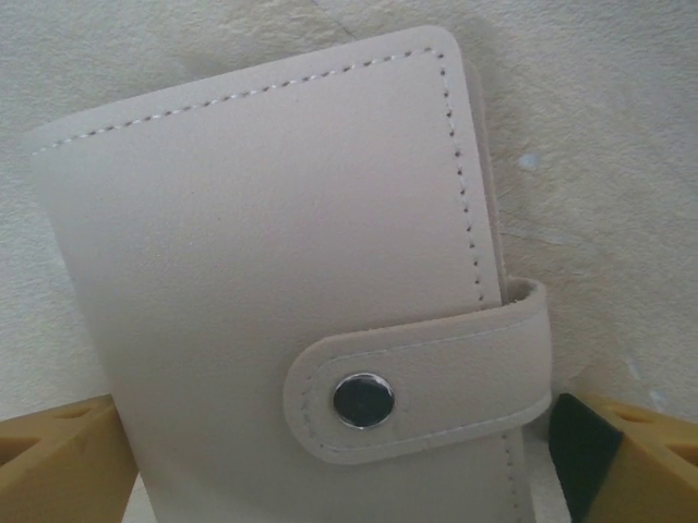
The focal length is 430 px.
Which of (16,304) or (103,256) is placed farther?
(16,304)

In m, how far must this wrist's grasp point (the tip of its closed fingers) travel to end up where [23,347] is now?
0.08

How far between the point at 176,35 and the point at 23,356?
0.261 ft

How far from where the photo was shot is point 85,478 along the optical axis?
0.07m

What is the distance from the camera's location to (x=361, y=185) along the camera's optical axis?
0.213ft

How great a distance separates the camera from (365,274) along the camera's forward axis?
0.07m

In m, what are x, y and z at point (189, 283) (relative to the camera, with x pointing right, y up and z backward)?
(-0.025, -0.004, -0.068)

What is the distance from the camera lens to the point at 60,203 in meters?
0.07

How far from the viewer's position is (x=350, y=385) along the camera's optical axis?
0.216ft

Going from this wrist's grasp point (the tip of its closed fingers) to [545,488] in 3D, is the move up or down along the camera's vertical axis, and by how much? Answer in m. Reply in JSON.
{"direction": "down", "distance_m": 0.018}

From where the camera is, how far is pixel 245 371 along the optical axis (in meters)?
0.07

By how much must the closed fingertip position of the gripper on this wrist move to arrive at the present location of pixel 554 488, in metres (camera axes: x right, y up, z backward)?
(0.047, -0.018, -0.003)

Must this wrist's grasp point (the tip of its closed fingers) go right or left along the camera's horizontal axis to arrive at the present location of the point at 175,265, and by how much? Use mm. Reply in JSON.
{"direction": "left", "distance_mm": 28}

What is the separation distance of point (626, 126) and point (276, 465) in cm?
8.9

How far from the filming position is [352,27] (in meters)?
0.08

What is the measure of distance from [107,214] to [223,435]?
4.1 cm

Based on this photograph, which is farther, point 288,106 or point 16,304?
point 16,304

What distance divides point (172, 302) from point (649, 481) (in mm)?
80

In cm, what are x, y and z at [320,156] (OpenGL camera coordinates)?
(-0.4, 1.5, -6.4)

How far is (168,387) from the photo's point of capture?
73mm

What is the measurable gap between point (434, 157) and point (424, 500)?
59mm

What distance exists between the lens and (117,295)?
70mm

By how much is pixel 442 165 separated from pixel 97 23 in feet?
0.23

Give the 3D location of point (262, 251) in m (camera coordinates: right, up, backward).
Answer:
(-0.013, 0.001, -0.067)

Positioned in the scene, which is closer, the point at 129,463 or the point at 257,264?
the point at 257,264
